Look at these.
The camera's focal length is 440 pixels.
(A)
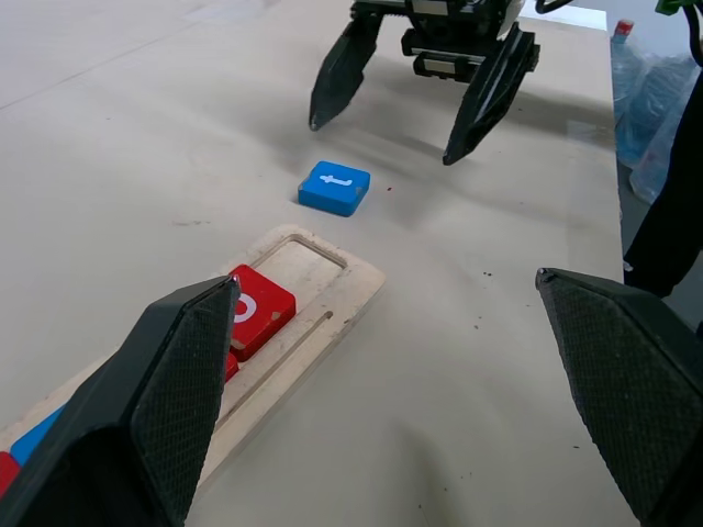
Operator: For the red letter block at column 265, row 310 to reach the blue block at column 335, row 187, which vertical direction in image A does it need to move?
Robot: Up
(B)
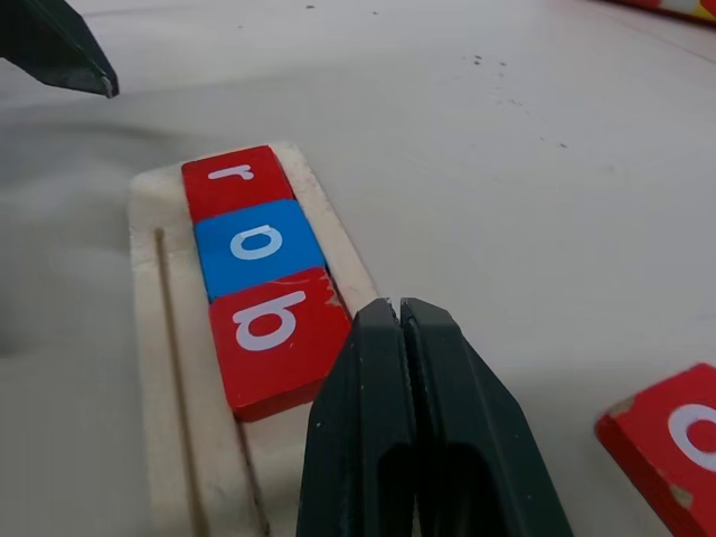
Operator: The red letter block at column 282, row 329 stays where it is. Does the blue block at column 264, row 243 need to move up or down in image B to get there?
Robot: Down
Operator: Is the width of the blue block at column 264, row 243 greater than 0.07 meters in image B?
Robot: No
